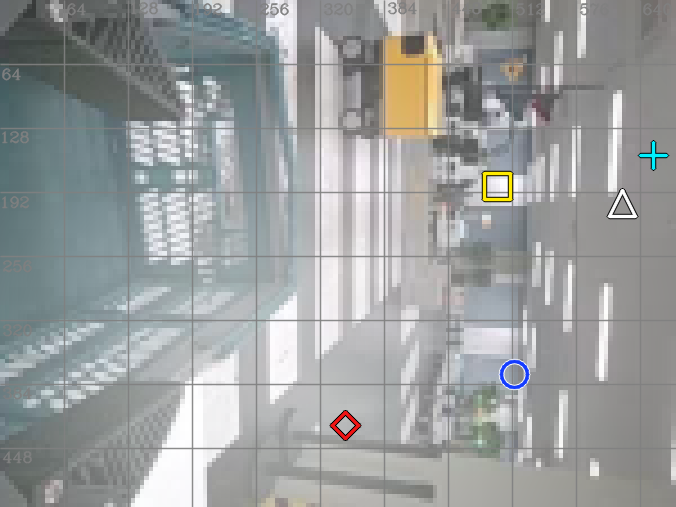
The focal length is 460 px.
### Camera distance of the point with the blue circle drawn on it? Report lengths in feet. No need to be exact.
44

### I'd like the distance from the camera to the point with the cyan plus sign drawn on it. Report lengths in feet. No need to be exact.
14

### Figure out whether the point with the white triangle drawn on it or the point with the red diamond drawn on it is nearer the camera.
point with the red diamond drawn on it

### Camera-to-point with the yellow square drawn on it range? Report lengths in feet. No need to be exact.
44

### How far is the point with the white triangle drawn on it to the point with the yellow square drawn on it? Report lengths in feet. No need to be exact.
28

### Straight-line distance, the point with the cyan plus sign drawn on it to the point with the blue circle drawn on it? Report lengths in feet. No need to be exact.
35

